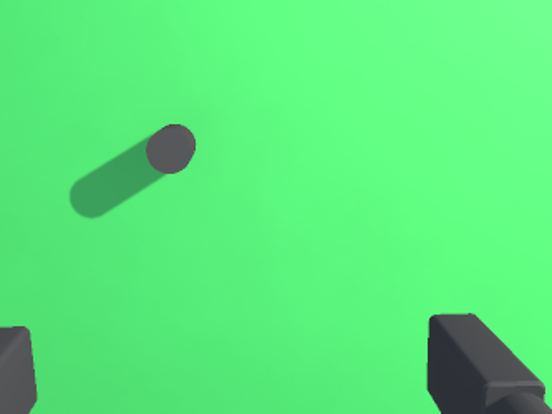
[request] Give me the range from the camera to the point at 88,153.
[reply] 25.4cm
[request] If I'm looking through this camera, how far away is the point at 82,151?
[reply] 25.4cm
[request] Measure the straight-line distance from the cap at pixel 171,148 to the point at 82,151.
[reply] 5.2cm
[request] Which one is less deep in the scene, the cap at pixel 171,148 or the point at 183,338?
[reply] The cap at pixel 171,148
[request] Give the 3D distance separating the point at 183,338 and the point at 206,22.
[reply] 14.9cm
